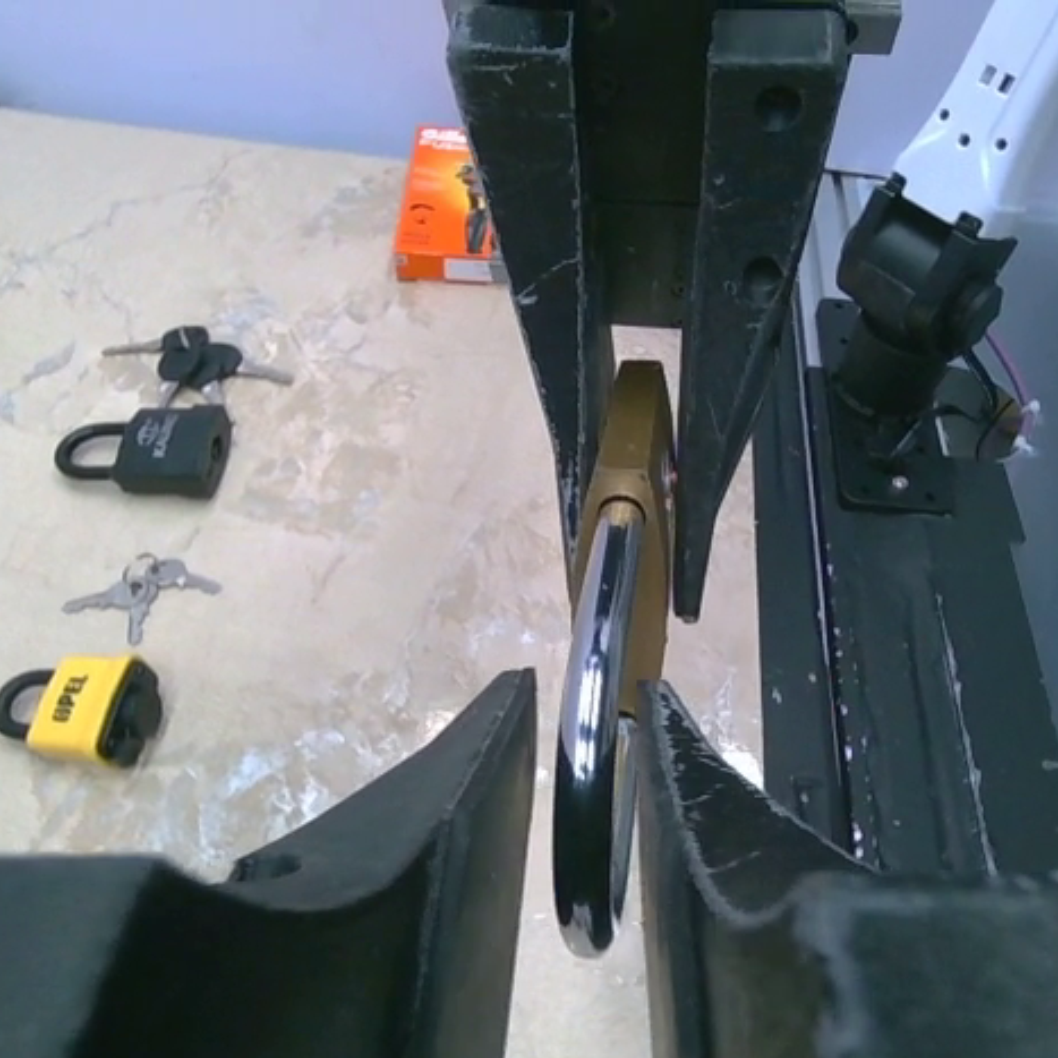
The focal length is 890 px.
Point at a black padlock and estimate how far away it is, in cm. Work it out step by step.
Position in the image: (173, 451)
Endpoints: (55, 451), (227, 451)
Apparent size = 227 - 55 = 172 px
Real size ≈ 9.2 cm
Distance from the camera = focal length · real size / apparent size = 890 · 9.2 / 172 = 47.6 cm
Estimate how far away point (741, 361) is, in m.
0.176
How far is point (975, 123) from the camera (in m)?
0.440
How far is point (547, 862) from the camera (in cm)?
38.9
